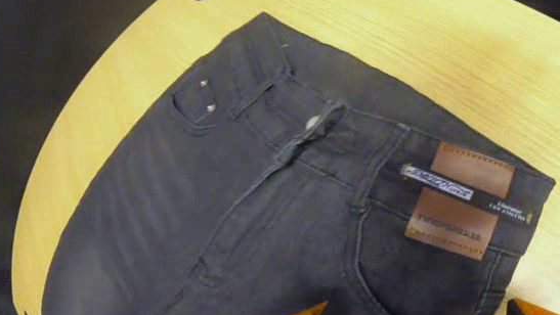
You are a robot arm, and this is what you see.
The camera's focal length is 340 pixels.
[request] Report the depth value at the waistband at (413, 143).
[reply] 7.2 inches
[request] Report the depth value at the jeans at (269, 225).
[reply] 8.0 inches
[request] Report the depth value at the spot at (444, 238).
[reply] 6.0 inches
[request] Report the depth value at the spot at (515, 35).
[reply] 7.3 inches
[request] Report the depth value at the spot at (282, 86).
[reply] 9.8 inches
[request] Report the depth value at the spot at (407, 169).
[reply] 6.9 inches
